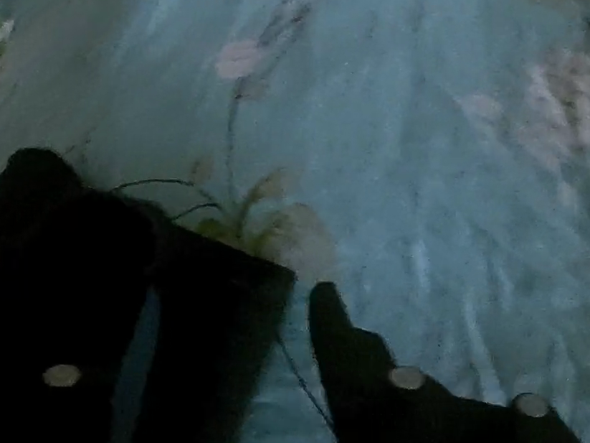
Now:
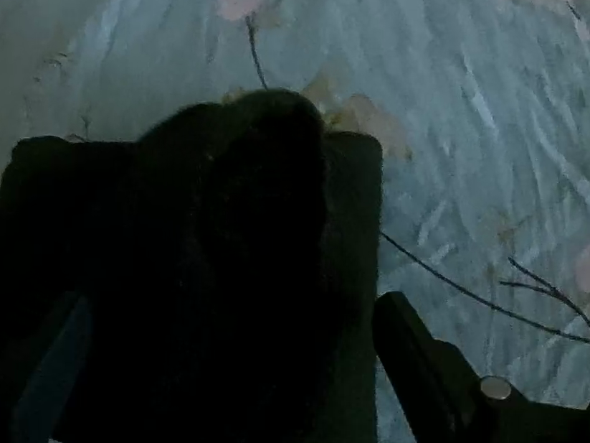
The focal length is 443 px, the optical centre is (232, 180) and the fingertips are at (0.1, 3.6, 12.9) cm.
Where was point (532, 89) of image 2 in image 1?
[481, 253]
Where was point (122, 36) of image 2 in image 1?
[133, 61]
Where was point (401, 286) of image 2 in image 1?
[282, 403]
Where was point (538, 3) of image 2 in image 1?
[529, 147]
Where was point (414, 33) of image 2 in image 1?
[382, 148]
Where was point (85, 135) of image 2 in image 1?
[82, 151]
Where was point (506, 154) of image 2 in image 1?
[424, 317]
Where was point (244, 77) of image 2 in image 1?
[216, 148]
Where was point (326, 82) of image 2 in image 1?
[281, 180]
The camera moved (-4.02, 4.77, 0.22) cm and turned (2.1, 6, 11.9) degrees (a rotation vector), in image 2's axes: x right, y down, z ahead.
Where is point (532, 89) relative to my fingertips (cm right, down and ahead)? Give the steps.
Same point in image 1: (481, 253)
Lens distortion: too large to triangulate
Estimated depth ≈ 13.7 cm
Right of the camera ≈ 11.4 cm
Down from the camera ≈ -3.5 cm
From the fingertips = (right, down, depth) − fingertips = (11.4, -3.5, 13.7) − (0.1, 3.6, 12.9) = (11.3, -7.1, 0.8) cm
Between the fingers? no
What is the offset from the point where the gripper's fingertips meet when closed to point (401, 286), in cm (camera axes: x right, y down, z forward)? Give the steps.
Same point in image 1: (282, 403)
Lens distortion: too large to triangulate
Estimated depth ≈ 14.9 cm
Right of the camera ≈ 6.1 cm
Down from the camera ≈ 3.8 cm
From the fingertips = (right, down, depth) − fingertips = (6.1, 3.8, 14.9) − (0.1, 3.6, 12.9) = (6.0, 0.2, 2.0) cm
Between the fingers? no
